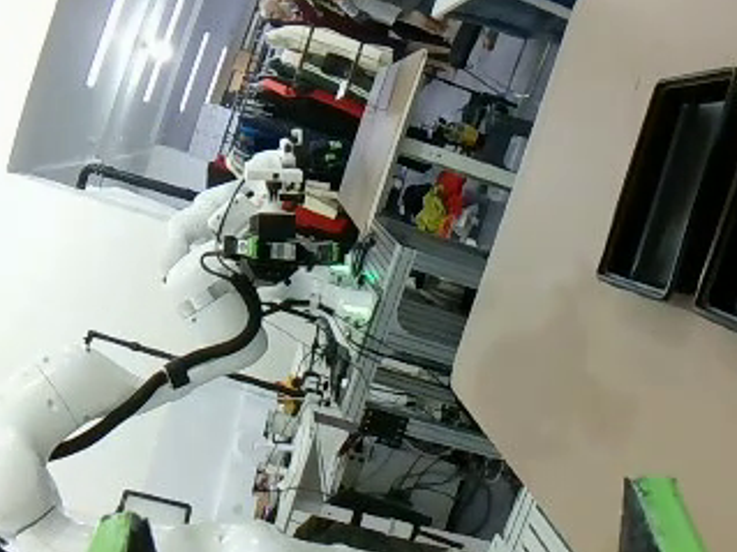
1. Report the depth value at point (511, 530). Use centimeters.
~113.0cm
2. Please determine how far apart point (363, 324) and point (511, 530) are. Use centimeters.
~153.5cm
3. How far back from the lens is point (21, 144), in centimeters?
~408.6cm
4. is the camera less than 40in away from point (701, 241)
yes
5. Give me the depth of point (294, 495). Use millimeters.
~2592mm
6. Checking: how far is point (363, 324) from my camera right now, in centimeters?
~263.6cm
